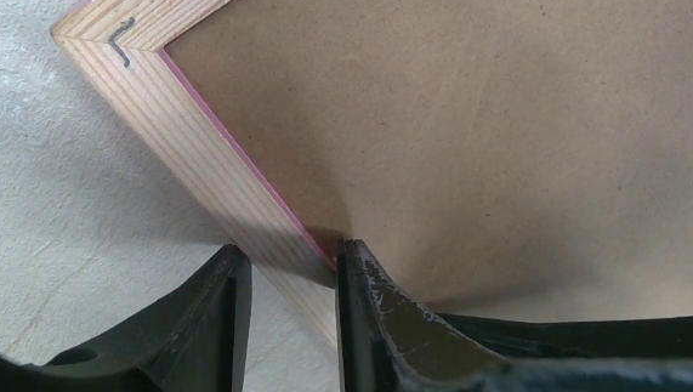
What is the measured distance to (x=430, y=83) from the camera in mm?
139

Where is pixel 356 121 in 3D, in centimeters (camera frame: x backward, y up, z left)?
(-13.8, 2.0, -0.2)

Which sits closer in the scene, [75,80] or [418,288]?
[75,80]

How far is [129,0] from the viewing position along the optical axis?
10.8 centimetres

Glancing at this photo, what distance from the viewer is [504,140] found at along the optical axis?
0.509ft

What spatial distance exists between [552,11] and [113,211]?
0.430ft

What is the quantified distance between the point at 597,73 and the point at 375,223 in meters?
0.079

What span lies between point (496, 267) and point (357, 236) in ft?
0.179

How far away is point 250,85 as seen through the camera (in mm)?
125

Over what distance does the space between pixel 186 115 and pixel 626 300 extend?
0.595 feet

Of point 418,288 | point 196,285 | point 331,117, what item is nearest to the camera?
point 196,285

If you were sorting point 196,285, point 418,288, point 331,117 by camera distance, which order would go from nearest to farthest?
point 196,285 → point 331,117 → point 418,288

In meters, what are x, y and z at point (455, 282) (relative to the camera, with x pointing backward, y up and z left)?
(-0.178, -0.028, -0.036)

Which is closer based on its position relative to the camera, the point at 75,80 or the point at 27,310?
the point at 75,80

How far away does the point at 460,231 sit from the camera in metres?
0.167

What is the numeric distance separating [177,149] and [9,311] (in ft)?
0.238

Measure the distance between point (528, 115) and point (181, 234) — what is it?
0.107 m

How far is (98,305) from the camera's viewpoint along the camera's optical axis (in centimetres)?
15.3

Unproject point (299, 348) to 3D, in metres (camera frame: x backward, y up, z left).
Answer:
(-0.186, -0.053, 0.017)

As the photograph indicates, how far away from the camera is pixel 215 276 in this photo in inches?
4.36

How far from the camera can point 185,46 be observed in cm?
11.7

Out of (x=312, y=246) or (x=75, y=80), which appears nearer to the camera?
(x=75, y=80)

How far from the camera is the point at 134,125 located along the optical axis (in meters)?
0.120
